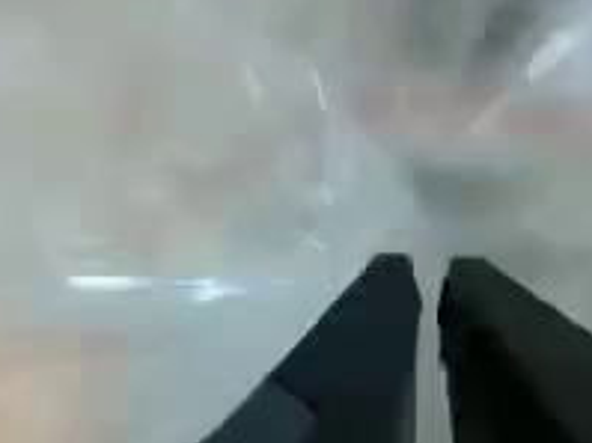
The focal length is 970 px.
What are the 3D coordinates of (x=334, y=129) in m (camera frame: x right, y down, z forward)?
(0.007, -0.017, 0.173)

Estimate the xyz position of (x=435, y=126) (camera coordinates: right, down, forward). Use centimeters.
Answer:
(2.5, -1.7, 17.0)

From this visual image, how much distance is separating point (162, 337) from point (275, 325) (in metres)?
0.021

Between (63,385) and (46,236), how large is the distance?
0.027 m

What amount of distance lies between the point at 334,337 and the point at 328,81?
9.6cm

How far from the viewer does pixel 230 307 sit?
0.177 m

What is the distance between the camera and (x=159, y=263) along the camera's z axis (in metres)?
0.179

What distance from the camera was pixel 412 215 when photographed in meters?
0.171

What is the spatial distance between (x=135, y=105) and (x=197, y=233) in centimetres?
2.7

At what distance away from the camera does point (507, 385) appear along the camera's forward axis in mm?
80

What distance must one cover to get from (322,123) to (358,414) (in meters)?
0.108

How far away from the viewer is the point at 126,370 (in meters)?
0.180

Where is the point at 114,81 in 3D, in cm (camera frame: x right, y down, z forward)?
(-3.4, -2.6, 18.1)

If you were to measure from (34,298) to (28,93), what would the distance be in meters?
0.038

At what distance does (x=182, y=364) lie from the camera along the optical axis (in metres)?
0.178

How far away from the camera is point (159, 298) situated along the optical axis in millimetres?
179

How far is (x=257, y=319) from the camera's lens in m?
0.176

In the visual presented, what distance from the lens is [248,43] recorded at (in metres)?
0.176
